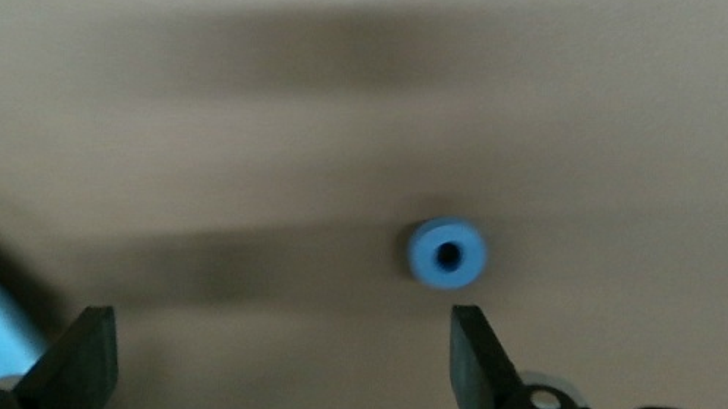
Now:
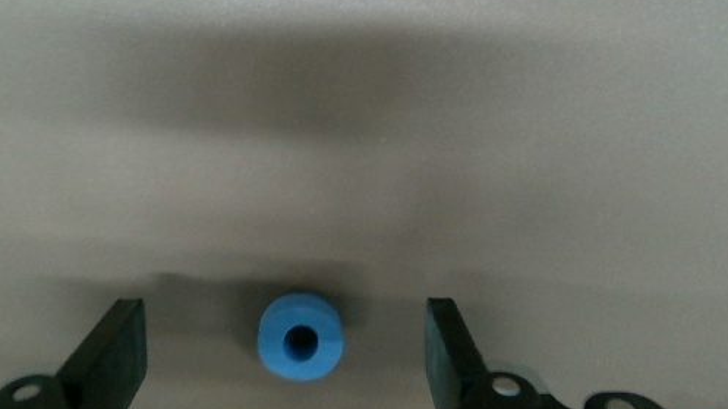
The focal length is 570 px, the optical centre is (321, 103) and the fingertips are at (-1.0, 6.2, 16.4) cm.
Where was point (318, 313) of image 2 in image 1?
[460, 230]
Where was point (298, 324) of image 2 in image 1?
[444, 242]
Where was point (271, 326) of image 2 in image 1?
[421, 246]
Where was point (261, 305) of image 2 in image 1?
[399, 231]
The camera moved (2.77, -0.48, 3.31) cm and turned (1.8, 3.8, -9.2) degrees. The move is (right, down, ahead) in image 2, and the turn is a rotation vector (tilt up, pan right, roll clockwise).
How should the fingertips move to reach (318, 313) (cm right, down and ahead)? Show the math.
Match in image 1: (460, 230)
Lens distortion: small
With the camera's turn undone = (460, 230) rotated by (-1.8, -3.8, 9.2) degrees = (398, 265)
Shift in x = 398 - 318 = 80 px
Pixels from centre = 398 - 321 = 77 px
Depth = (focal length * move right - pixels from centre * move ahead) / shift = (570 * 2.77 - 77 * 3.31) / 80 = (1578.9 - 254.87) / 80 = 1324.03 / 80 = 16.6 cm
Right of the camera = (x - centre x) * depth / focal length = (318 - 321) * 16.6 / 570 = -0.1 cm
Down from the camera = (y - centre y) * depth / focal length = (313 - 103) * 16.6 / 570 = 6.1 cm
Offset = (right, down, depth) - fingertips = (-0.1, 6.1, 16.6) - (-1.0, 6.2, 16.4) = (0.9, -0.1, 0.2) cm
Between the fingers? yes
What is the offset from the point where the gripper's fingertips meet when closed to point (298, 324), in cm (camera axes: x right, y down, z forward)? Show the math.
Match in image 1: (444, 242)
Lens distortion: small
With the camera's turn undone = (444, 242) rotated by (-1.8, -3.8, 9.2) degrees = (381, 274)
Shift in x = 381 - 298 = 83 px
Pixels from centre = 381 - 321 = 60 px
Depth = (focal length * move right - pixels from centre * move ahead) / shift = (570 * 2.77 - 60 * 3.31) / 83 = (1578.9 - 198.6) / 83 = 1380.3 / 83 = 16.6 cm
Right of the camera = (x - centre x) * depth / focal length = (298 - 321) * 16.6 / 570 = -0.7 cm
Down from the camera = (y - centre y) * depth / focal length = (324 - 103) * 16.6 / 570 = 6.4 cm
Offset = (right, down, depth) - fingertips = (-0.7, 6.4, 16.6) - (-1.0, 6.2, 16.4) = (0.3, 0.2, 0.2) cm
Between the fingers? yes
